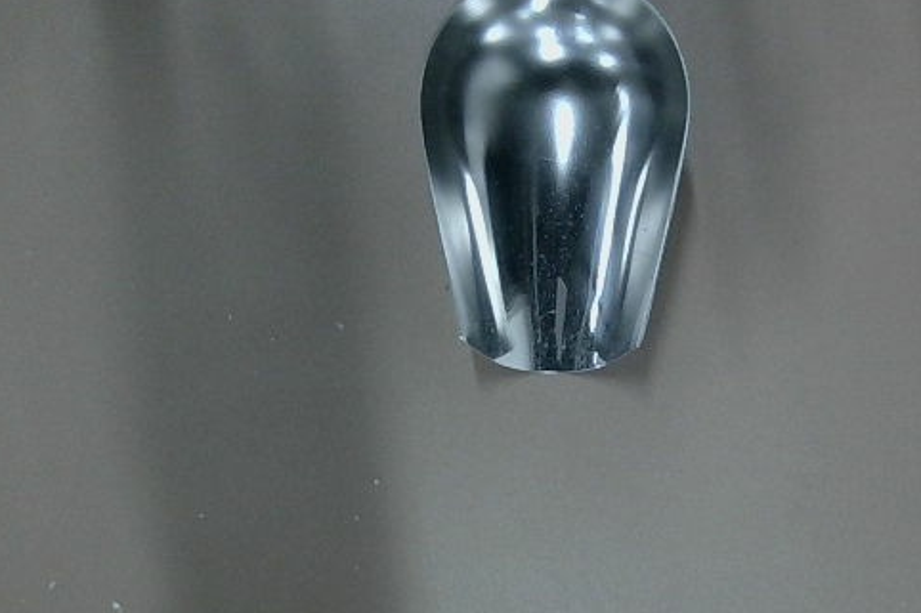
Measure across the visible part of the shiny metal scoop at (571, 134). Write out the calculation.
Actual span ≈ 9.4 cm
Endpoints: (423, 134), (686, 134)
Apparent span = 686 - 423 = 263 px
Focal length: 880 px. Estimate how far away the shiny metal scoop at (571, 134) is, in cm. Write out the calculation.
Distance = focal length · actual span / apparent span = 880 · 9.4 / 263 = 31.5 cm
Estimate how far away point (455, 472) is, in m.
0.353
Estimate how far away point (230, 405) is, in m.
0.350
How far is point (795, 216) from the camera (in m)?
0.355
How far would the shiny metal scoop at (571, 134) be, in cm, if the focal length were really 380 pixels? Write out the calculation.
Distance = focal length · actual span / apparent span = 380 · 9.4 / 263 = 13.6 cm
